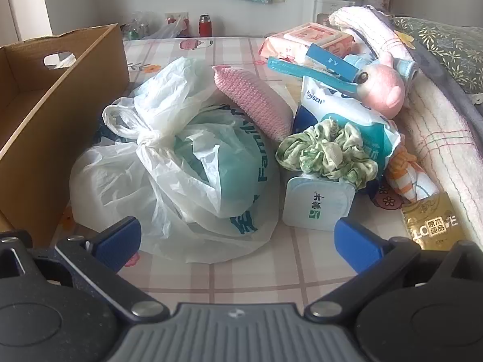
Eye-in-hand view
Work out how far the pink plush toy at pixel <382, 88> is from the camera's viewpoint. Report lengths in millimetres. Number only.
355
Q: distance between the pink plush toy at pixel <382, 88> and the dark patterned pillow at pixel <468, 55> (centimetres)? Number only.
30.5
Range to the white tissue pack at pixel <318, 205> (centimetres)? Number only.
28.9
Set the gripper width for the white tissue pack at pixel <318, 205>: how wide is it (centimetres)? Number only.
6.6
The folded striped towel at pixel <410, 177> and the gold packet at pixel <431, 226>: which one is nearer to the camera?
gold packet
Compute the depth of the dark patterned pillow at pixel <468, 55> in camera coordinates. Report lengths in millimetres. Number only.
451
